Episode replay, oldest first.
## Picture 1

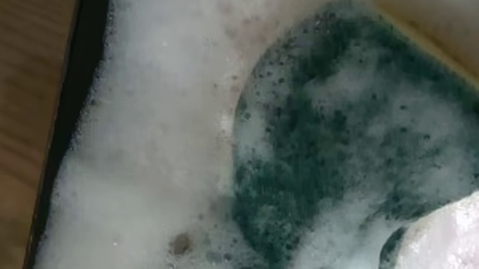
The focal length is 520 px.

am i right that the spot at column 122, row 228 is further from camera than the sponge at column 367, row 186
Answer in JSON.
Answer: {"result": true}
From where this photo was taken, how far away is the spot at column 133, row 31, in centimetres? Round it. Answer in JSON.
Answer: {"result_cm": 17}
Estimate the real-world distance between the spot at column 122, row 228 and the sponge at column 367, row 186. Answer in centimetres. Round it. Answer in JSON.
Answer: {"result_cm": 10}
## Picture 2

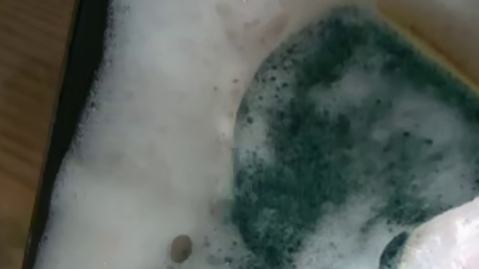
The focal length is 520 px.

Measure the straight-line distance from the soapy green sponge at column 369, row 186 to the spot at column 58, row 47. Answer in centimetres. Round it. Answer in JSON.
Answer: {"result_cm": 12}
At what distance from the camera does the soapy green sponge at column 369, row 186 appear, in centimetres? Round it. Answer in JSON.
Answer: {"result_cm": 16}
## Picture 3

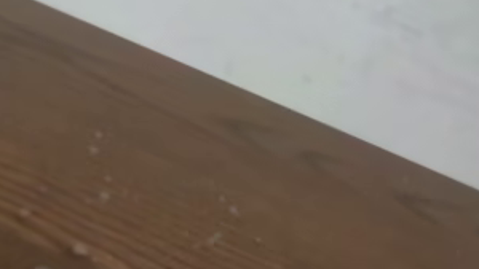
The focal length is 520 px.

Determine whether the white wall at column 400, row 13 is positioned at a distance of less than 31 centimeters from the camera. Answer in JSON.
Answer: {"result": false}
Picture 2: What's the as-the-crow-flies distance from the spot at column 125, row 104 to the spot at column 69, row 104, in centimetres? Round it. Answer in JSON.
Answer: {"result_cm": 2}
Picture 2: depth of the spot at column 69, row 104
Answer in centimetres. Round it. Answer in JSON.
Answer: {"result_cm": 19}
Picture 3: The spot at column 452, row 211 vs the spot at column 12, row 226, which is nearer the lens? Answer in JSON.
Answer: {"result": "spot at column 12, row 226"}
